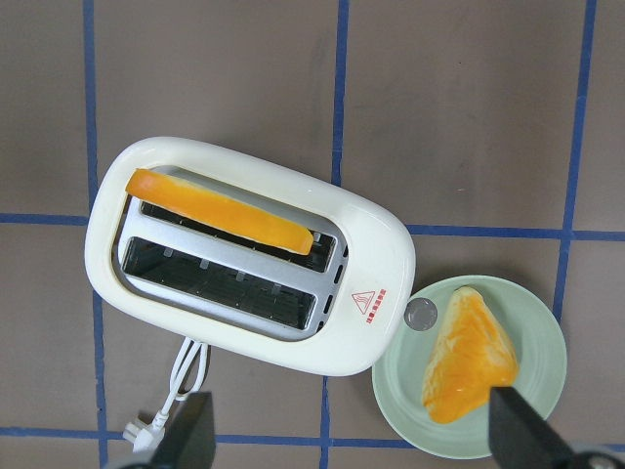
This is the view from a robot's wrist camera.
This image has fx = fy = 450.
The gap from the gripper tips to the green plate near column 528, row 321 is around 37.5 centimeters.
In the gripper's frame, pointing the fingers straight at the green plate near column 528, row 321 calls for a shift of 21.0 centimeters to the right and 6.1 centimeters down.
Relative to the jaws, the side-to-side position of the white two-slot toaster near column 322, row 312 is 0.7 centimeters to the left.
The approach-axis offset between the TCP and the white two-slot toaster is 14.9 centimeters.
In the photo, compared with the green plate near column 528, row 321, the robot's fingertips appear lower.
